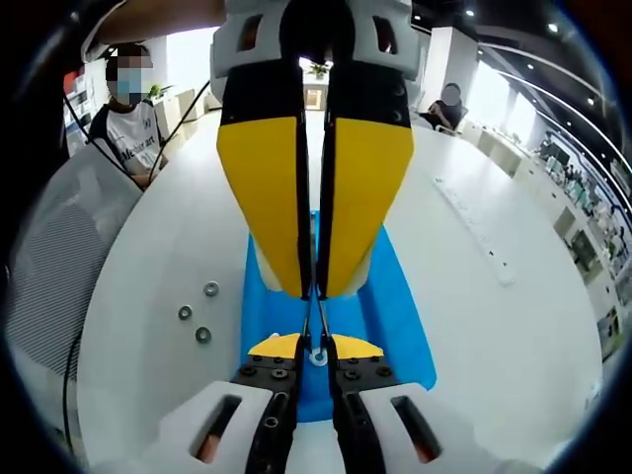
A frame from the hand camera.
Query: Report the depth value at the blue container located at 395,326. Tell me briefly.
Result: 0.151 meters.
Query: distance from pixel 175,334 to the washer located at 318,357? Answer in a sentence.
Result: That's roughly 0.134 meters.
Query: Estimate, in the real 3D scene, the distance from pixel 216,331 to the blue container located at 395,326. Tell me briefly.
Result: 0.154 meters or so.
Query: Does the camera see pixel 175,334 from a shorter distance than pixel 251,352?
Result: No.
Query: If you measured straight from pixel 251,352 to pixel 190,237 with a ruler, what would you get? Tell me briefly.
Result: 0.203 meters
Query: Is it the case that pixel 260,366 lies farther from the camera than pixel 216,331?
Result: No.
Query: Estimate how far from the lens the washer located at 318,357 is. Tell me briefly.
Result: Maybe 0.151 meters.
